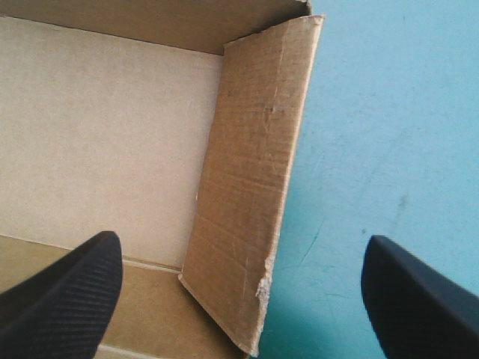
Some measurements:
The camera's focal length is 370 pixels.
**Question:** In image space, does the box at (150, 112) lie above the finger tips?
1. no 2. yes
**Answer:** 2

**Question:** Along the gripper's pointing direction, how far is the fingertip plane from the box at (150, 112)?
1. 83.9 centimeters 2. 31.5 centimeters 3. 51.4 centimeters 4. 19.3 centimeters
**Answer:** 4

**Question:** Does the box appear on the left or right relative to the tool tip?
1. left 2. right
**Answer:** 1

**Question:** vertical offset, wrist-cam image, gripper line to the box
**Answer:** 0.5 centimeters up

